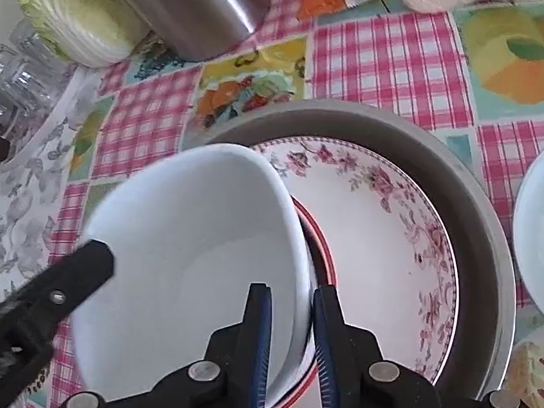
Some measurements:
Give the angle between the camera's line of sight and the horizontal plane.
56°.

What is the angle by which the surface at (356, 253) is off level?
12°.

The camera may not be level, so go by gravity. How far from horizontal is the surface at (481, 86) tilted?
0°.

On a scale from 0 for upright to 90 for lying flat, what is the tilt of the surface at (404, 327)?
64°.

